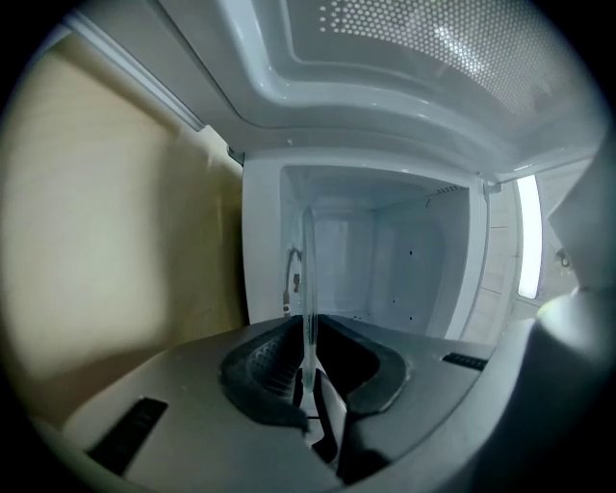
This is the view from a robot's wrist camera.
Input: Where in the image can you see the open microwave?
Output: (385, 261)
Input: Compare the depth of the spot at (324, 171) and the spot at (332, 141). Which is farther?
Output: Between the spot at (324, 171) and the spot at (332, 141), the one lying at greater depth is the spot at (324, 171).
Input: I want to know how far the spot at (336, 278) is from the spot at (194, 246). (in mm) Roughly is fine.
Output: Going straight from the spot at (336, 278) to the spot at (194, 246) covers 350 mm.
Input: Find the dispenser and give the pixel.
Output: I'd need a view that shows the dispenser, and this one doesn't.
